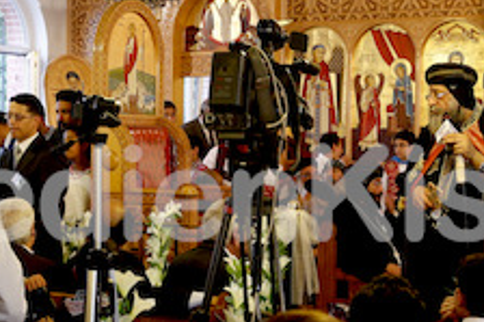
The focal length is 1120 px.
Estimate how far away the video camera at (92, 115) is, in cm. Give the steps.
Edges: (70, 119), (121, 119)
True size ≈ 17.0 cm
Apparent size = 121 - 70 = 51 px
Depth = focal length · true size / apparent size = 1120 · 17.0 / 51 = 373.3 cm
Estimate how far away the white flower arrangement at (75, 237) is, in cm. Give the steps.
Edges: (65, 217), (65, 263)
True size ≈ 26.2 cm
Apparent size = 263 - 217 = 46 px
Depth = focal length · true size / apparent size = 1120 · 26.2 / 46 = 637.9 cm
